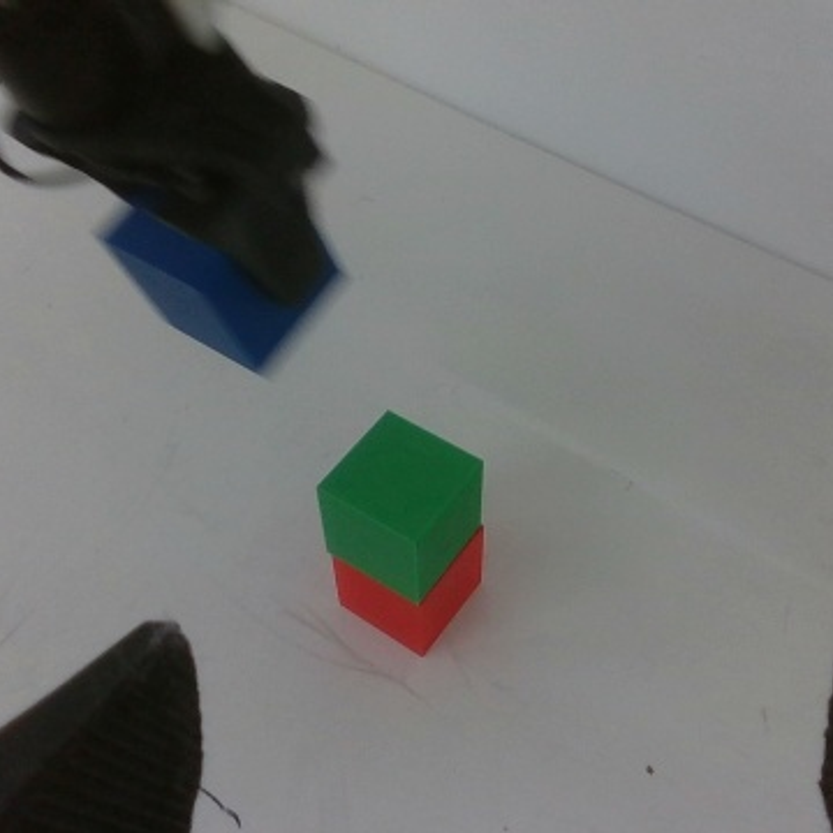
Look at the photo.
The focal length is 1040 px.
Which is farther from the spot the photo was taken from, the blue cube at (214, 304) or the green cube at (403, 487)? The green cube.
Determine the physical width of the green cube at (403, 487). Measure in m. About 0.066 m.
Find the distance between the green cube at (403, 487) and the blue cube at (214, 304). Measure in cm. About 13.3 cm.
